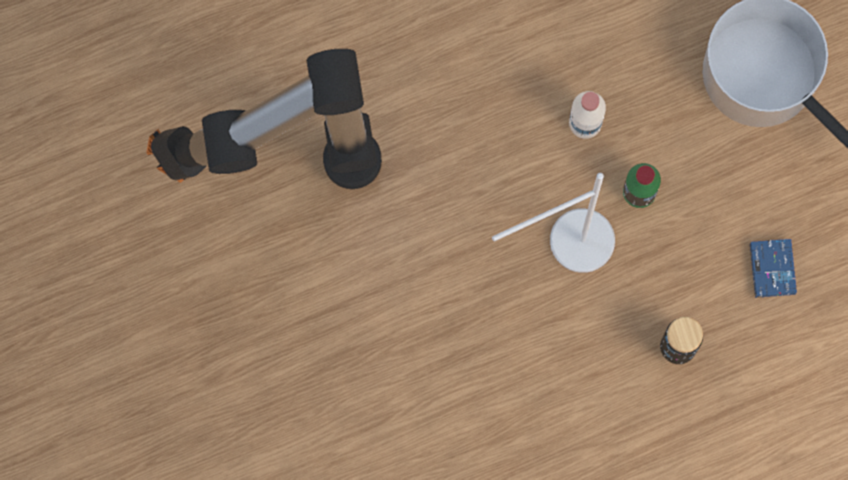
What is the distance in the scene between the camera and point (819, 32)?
426.6 cm

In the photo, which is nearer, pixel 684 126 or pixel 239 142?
pixel 239 142

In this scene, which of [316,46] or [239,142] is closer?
[239,142]

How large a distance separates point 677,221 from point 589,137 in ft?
0.68

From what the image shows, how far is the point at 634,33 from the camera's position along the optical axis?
172.36 inches

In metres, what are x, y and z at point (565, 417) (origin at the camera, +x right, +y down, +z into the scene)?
(0.235, 0.295, 4.241)

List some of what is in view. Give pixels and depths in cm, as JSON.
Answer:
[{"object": "jar", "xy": [681, 340], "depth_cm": 413.9}, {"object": "pot", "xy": [768, 65], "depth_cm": 436.1}]

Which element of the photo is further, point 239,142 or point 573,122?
point 573,122

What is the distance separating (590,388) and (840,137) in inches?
23.07

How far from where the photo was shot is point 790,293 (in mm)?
4265

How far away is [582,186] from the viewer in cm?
432.3

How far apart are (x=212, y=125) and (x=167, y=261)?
0.46m

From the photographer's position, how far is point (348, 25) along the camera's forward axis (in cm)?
438.3

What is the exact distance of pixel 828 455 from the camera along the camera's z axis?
4226mm

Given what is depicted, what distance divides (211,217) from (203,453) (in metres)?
0.40

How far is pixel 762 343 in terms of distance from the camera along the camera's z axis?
426.6cm

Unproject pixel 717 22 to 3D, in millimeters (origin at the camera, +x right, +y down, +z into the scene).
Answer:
(490, -363, 4262)

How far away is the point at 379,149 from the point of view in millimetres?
4304
